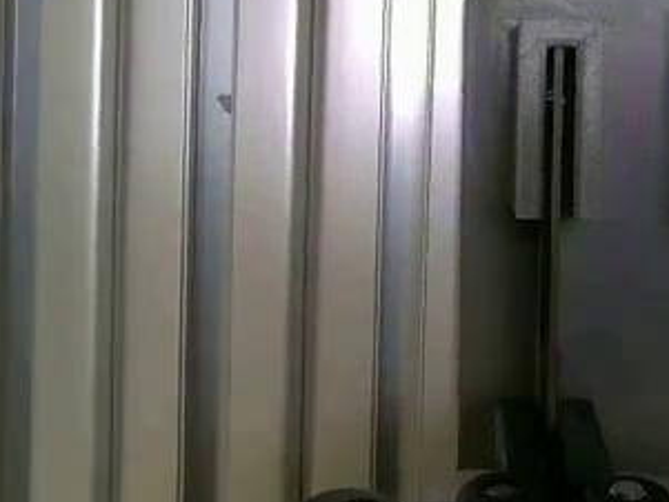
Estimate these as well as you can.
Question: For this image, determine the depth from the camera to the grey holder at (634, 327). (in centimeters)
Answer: approx. 17.1 cm

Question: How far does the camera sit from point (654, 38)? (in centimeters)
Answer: approx. 16.3 cm

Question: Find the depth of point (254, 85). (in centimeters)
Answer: approx. 18.2 cm

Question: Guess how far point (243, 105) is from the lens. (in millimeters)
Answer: approx. 183 mm

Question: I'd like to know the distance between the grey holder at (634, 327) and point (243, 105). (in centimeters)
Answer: approx. 9.1 cm

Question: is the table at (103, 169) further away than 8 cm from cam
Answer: yes

